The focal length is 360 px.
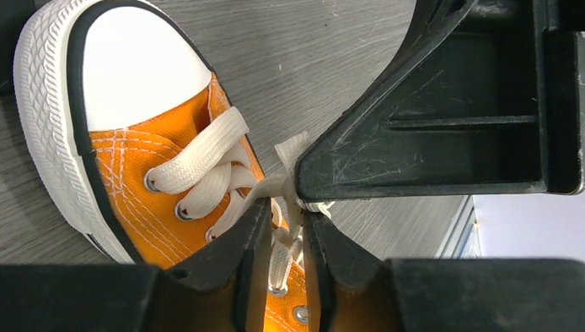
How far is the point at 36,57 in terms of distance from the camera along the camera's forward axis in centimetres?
11.3

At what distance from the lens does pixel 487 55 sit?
0.416 ft

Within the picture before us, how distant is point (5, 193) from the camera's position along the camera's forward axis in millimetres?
129

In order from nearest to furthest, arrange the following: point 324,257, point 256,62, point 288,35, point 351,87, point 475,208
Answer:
point 324,257
point 256,62
point 288,35
point 351,87
point 475,208

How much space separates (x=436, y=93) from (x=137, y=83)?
0.10 metres

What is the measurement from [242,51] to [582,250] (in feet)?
2.15

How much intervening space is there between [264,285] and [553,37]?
0.398ft

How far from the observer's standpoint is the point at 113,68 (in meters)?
0.12

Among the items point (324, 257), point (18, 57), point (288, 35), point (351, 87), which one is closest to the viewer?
point (324, 257)

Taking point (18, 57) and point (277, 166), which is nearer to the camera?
point (18, 57)

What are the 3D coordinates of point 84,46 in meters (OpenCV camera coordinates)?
(-0.066, -0.038, 0.114)

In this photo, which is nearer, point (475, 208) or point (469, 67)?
point (469, 67)

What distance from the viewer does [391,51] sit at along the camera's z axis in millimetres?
402

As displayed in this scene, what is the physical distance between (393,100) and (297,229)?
0.183 ft

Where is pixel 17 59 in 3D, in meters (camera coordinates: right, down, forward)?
(-0.090, -0.035, 0.118)

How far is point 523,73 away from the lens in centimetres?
11.9

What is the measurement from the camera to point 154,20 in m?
0.14

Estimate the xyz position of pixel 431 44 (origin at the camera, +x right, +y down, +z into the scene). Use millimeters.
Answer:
(45, -39, 117)

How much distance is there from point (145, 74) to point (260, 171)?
2.88 inches

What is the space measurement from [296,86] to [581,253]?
1.983 feet

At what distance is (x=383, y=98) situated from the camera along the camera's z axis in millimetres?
119

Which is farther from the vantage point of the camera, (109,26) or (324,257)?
(109,26)

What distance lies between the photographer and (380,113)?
120mm
